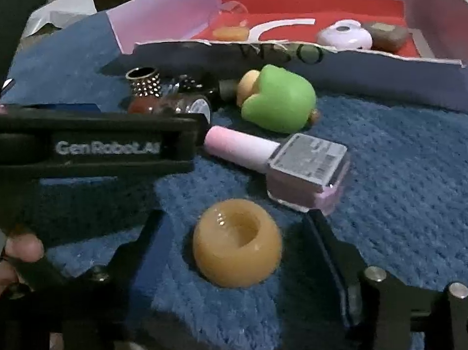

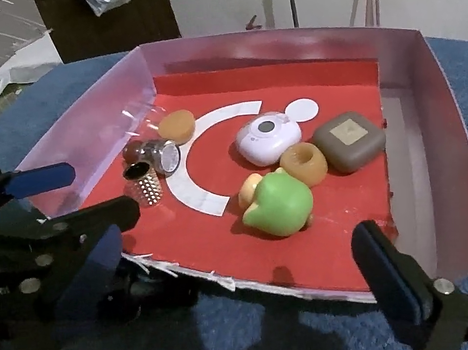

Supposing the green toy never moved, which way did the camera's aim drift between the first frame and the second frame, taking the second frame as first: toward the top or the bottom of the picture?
the bottom
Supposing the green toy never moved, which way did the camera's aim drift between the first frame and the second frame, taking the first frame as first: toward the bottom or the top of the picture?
the top
